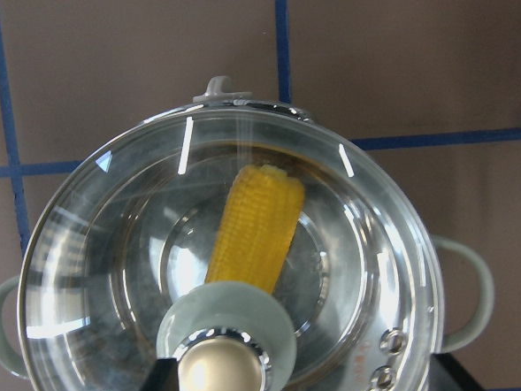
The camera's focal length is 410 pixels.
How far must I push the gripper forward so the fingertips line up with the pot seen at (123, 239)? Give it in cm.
12.5 cm.

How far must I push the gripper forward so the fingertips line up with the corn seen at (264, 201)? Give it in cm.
10.5 cm.

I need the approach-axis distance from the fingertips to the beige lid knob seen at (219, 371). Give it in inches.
0.4 in.

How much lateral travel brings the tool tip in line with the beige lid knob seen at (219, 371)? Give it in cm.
Left 3.3 cm.

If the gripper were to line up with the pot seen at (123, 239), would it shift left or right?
Left.

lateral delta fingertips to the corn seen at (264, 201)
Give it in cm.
Left 1.6 cm.

